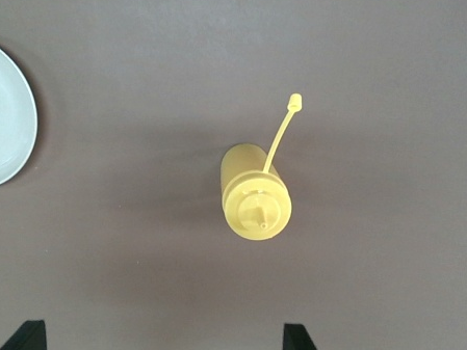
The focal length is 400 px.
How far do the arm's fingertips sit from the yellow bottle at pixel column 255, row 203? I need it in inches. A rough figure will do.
roughly 8 in
